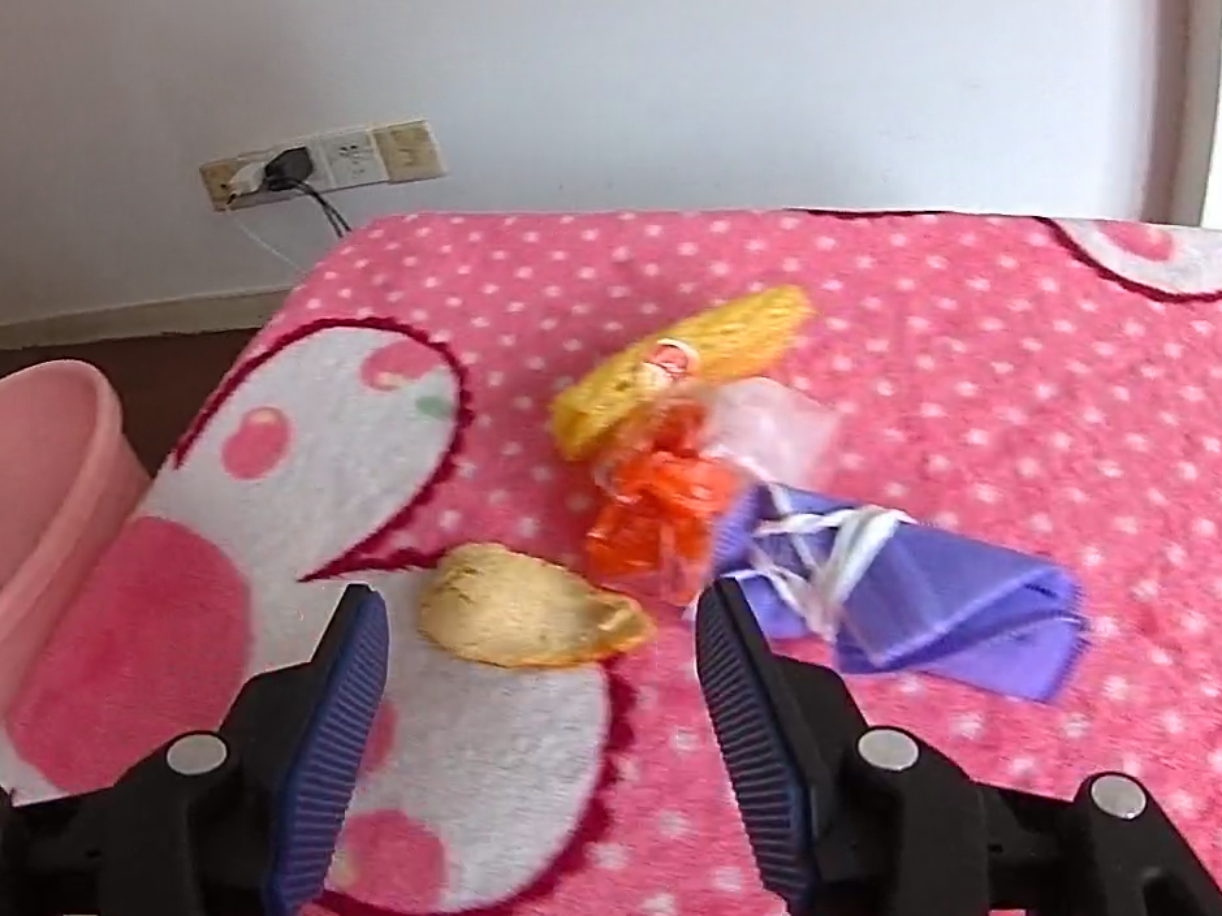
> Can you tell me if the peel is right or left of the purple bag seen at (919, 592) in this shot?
left
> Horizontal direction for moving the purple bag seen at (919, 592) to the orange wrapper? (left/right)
left
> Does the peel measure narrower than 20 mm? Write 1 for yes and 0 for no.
0
